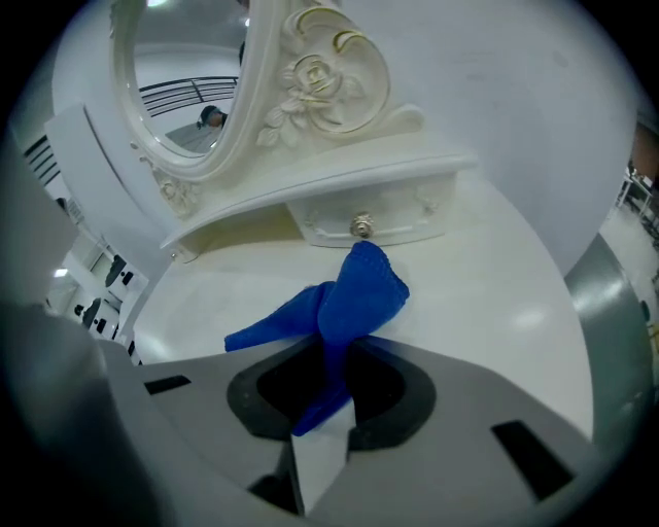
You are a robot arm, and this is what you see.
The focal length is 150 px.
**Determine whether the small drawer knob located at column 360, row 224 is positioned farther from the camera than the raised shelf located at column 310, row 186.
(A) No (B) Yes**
B

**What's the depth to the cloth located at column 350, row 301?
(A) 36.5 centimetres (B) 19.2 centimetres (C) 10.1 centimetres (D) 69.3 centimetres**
C

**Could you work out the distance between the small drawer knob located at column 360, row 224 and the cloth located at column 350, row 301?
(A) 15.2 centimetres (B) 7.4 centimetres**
B

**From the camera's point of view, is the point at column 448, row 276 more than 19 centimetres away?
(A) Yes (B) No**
B

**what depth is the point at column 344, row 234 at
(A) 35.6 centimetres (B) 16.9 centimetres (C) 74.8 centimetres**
B

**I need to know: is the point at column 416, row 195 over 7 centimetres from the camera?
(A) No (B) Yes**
B

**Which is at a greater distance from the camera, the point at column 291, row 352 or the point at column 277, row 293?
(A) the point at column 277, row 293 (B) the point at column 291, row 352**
A

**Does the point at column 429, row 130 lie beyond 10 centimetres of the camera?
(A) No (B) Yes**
B

